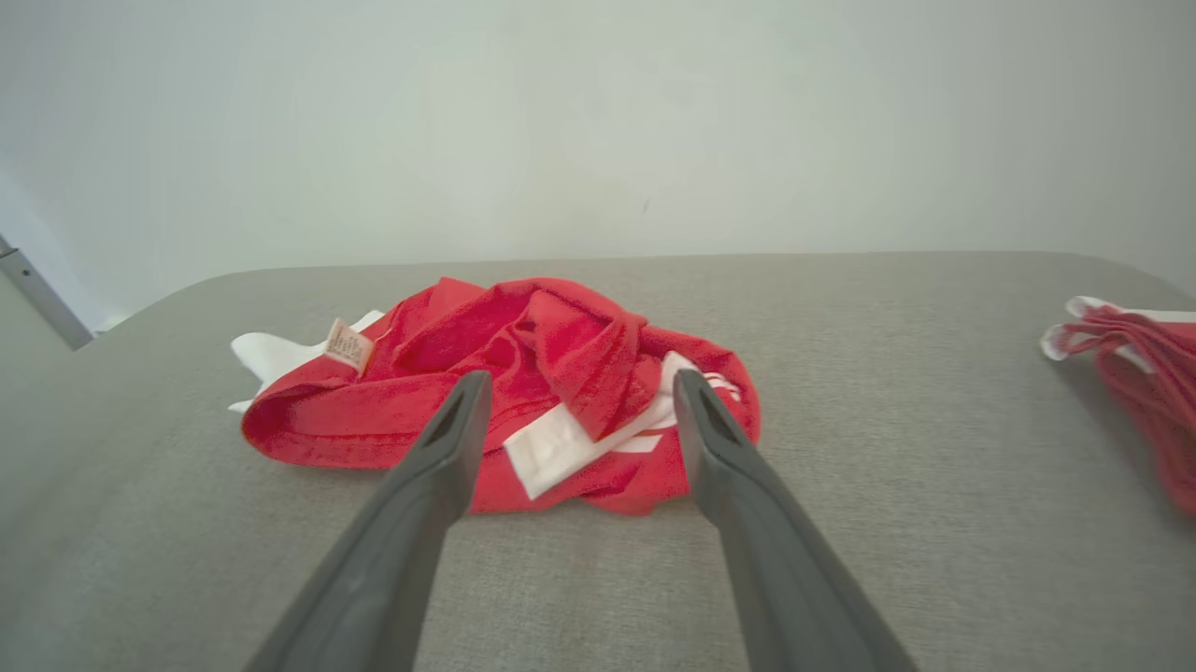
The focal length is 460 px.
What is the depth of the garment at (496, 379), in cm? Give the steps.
Physical span ≈ 11.7 cm
Opposite edges: (495, 512), (497, 284)
Apparent span = √((497 - 495)² + (512 - 284)²) = 228 px
Depth = focal length × physical span / apparent span = 460 × 11.7 / 228 = 23.6 cm
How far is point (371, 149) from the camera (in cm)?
59.7
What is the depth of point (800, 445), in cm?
22.9
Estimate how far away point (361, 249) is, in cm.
69.1
